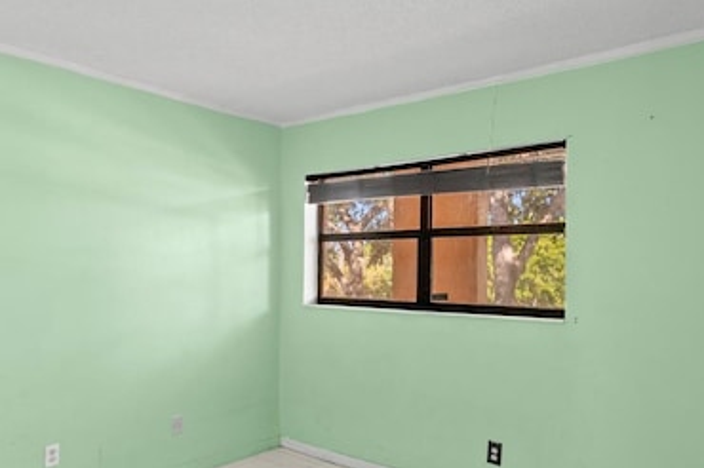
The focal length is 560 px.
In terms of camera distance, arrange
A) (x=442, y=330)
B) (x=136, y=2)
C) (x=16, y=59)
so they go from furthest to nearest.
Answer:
(x=442, y=330) → (x=16, y=59) → (x=136, y=2)

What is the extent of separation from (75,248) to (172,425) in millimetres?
1225

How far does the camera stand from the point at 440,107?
344 centimetres

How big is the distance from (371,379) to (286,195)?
149 centimetres

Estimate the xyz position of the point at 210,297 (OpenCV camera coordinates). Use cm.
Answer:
(-94, 43, 367)

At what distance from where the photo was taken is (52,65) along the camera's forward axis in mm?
2946

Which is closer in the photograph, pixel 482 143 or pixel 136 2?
pixel 136 2

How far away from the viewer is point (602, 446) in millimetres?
2753

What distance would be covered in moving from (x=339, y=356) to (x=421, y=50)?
6.66 ft

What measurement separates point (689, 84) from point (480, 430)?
2.02 meters

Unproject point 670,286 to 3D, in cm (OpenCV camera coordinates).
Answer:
(146, 25, 263)

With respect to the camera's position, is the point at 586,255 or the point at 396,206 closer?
the point at 586,255

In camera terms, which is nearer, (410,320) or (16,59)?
(16,59)

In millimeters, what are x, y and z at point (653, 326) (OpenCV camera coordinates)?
(1406, 437, 2662)

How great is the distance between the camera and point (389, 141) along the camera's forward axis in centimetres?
366

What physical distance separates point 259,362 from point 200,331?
0.58 meters

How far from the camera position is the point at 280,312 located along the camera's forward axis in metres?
4.15

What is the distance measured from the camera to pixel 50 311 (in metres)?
2.88

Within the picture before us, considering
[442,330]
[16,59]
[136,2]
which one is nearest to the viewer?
[136,2]

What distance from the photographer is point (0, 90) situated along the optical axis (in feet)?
9.02

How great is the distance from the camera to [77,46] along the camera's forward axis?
278 cm

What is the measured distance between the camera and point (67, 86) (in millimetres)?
3011

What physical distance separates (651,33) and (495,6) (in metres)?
0.80
